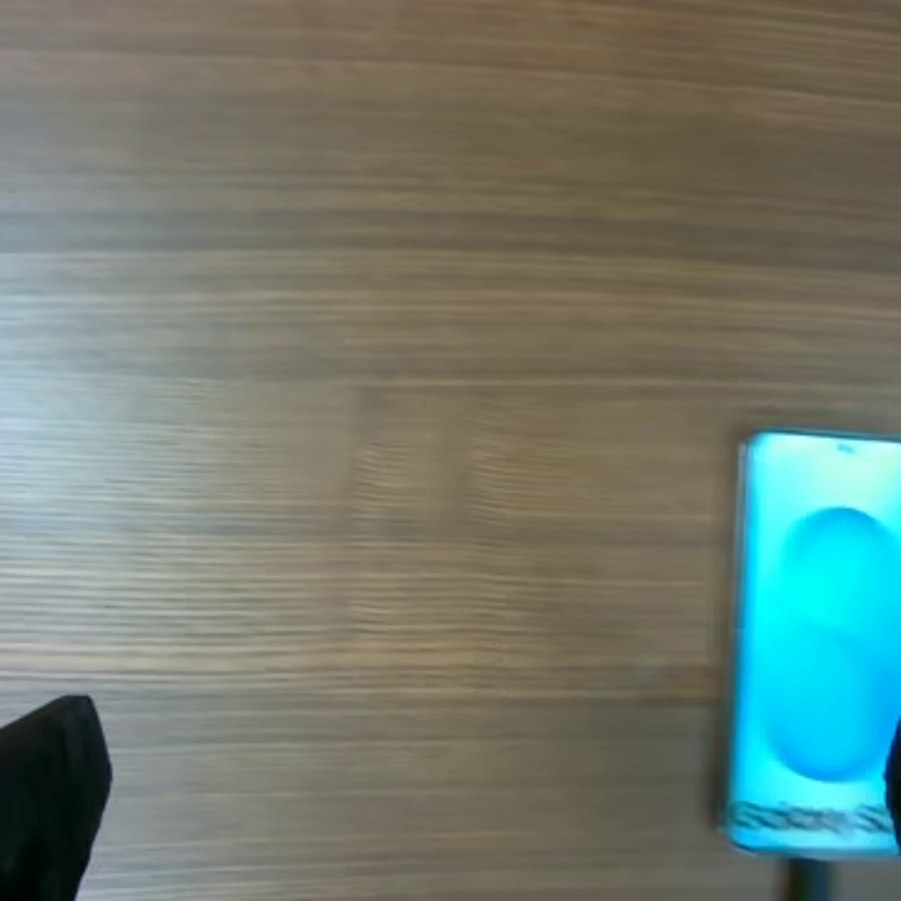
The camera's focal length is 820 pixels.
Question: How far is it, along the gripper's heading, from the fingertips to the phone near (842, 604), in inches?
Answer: 6.3

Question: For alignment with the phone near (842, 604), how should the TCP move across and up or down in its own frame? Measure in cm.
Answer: 11.7 to the right; 10.0 down

